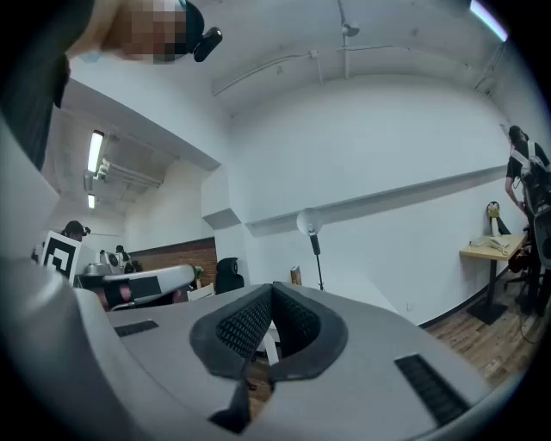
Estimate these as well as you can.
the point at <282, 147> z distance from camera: 125.8cm
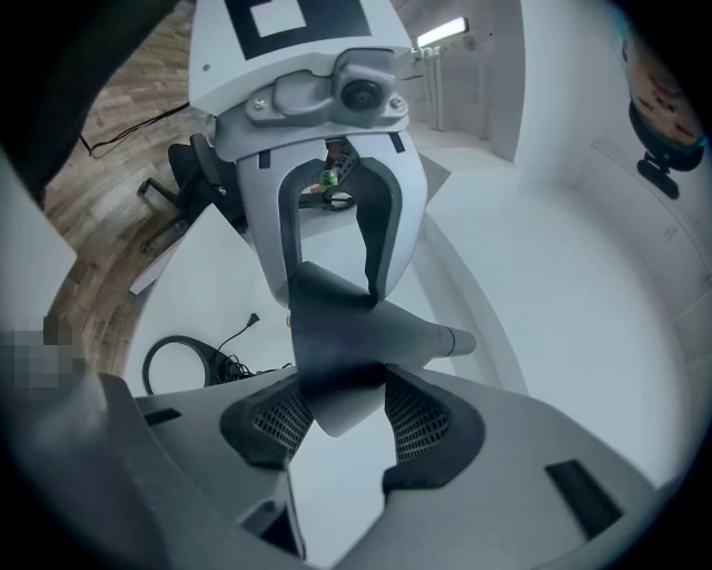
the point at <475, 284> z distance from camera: 54.9cm
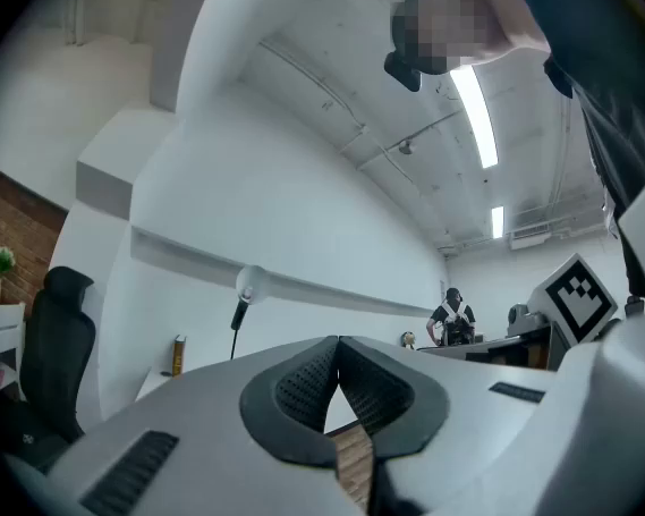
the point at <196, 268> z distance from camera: 96.6cm
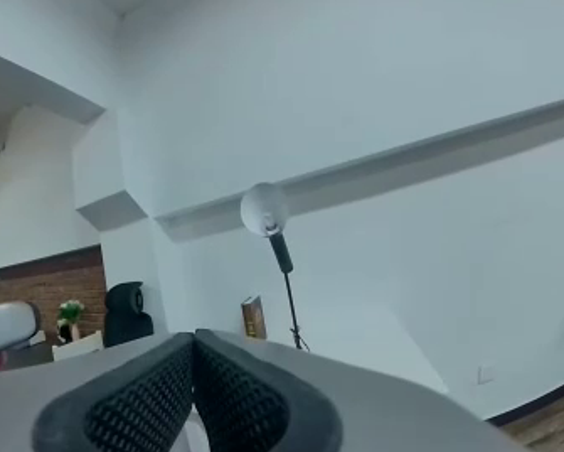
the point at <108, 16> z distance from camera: 120.3cm
